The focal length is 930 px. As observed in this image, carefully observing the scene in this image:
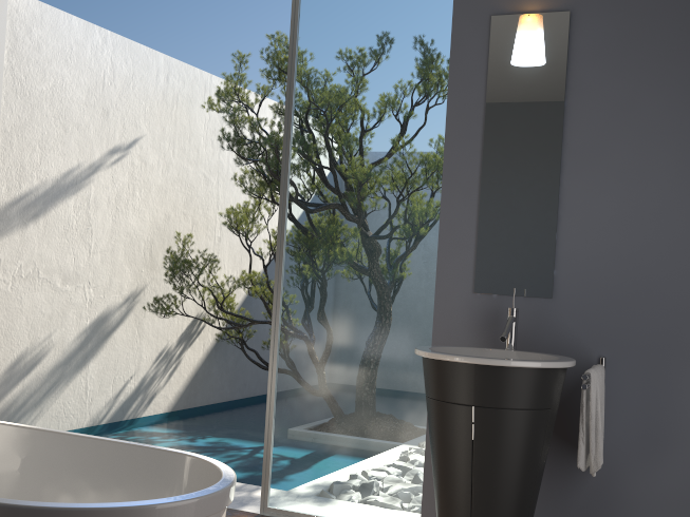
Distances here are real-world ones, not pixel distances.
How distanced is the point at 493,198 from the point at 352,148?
0.82m

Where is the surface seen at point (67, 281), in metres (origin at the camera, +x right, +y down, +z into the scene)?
(-2.01, 0.16, 6.73)

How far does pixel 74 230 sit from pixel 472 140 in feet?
11.7

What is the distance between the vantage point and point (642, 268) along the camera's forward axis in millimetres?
3992

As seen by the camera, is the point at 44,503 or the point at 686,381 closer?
the point at 44,503

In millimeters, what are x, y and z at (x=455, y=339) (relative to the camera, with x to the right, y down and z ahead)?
(510, 373, 4306)

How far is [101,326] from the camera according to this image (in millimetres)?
7121

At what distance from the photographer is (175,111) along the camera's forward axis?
790cm

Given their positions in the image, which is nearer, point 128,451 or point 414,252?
point 128,451

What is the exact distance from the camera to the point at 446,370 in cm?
362

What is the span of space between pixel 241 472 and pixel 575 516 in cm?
258

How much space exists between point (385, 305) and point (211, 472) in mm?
1854

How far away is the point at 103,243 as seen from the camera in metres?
7.09

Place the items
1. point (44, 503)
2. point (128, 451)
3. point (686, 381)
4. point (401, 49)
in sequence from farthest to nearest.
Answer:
point (401, 49), point (686, 381), point (128, 451), point (44, 503)

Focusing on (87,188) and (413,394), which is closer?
(413,394)

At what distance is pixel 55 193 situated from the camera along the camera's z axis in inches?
259

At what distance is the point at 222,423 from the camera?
25.8 ft

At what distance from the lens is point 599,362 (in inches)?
159

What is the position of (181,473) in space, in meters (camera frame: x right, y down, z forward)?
(-0.53, 0.70, 3.01)

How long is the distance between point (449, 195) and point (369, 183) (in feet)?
1.55

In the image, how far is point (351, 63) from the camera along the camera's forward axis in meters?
4.70

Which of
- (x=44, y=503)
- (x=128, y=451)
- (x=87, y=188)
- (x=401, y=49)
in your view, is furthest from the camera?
(x=87, y=188)

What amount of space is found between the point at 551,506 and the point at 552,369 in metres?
0.84
